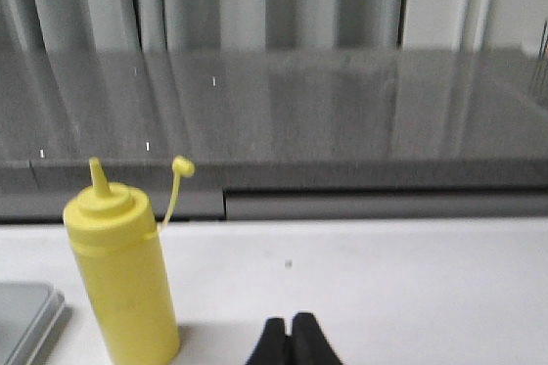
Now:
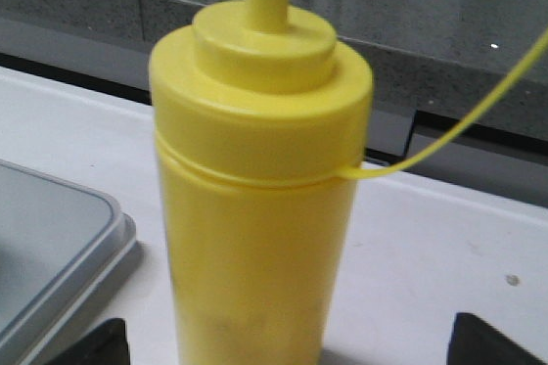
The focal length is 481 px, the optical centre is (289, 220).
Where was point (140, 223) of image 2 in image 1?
[65, 293]
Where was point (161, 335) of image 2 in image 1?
[96, 345]
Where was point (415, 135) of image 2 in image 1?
[225, 199]
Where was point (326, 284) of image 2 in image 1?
[158, 280]
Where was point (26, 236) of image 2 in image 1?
[7, 314]
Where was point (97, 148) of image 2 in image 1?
[25, 261]
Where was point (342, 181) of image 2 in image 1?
[145, 238]
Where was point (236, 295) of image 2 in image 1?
[119, 292]
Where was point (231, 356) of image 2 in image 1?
[127, 324]
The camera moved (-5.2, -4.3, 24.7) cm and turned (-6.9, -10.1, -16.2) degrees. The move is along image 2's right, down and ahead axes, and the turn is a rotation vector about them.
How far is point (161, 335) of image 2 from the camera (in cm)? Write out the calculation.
In image 1: (96, 345)
Lens distortion: small
Without the rotation = (96, 345) rotated by (6.9, 10.1, 16.2) degrees = (173, 237)
Parallax in y = 237 - 335 = -98 px
Pixels from centre = 237 - 220 = 17 px
Depth = (focal length * move down - pixels from centre * move ahead) / parallax = (481 * (-4.3) - 17 * 24.7) / (-98) = (-2068.3 - 419.9) / (-98) = -2488.2 / (-98) = 25.4 cm
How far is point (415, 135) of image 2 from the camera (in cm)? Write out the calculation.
In image 1: (225, 199)
Lens distortion: small
Without the rotation = (225, 199) rotated by (6.9, 10.1, 16.2) degrees = (326, 136)
Parallax in x = 326 - 415 = -89 px
Pixels from centre = 326 - 289 = 37 px
Depth = (focal length * move right - pixels from centre * move ahead) / parallax = (481 * (-5.2) - 37 * 24.7) / (-89) = (-2501.2 - 913.9) / (-89) = -3415.1 / (-89) = 38.4 cm
